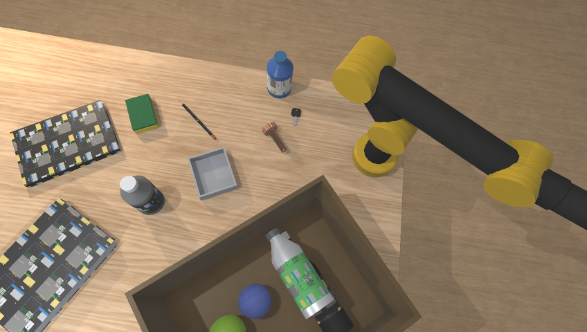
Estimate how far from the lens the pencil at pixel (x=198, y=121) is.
0.883 m
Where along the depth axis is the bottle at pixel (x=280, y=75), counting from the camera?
0.839 m
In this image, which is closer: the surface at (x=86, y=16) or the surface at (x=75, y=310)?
The surface at (x=75, y=310)
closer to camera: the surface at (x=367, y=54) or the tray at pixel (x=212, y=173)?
The surface at (x=367, y=54)
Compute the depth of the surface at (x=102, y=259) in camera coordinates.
0.758 m
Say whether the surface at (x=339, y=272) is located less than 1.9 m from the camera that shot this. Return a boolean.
True
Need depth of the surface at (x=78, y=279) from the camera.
0.717 m
